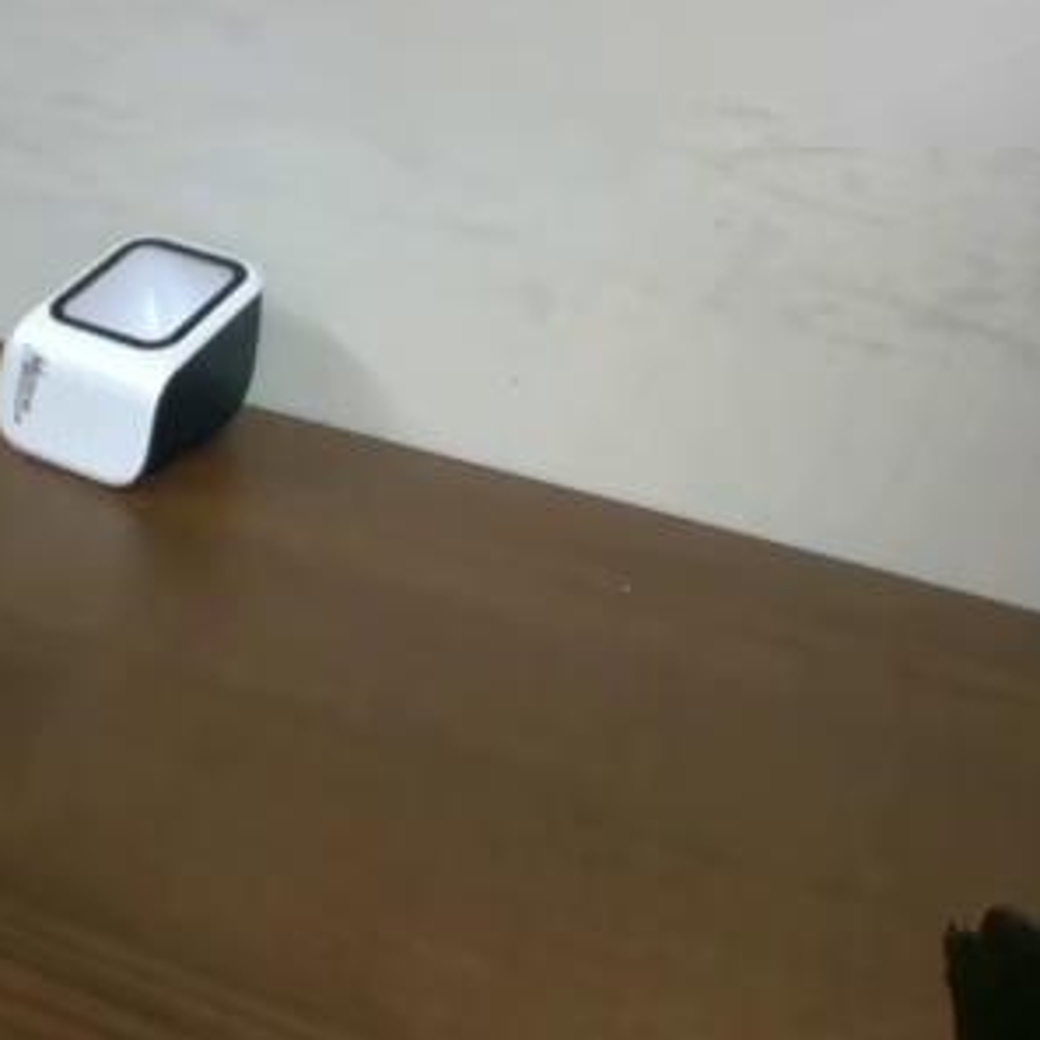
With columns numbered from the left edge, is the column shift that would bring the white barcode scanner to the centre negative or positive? positive
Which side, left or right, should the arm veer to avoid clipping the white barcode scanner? right
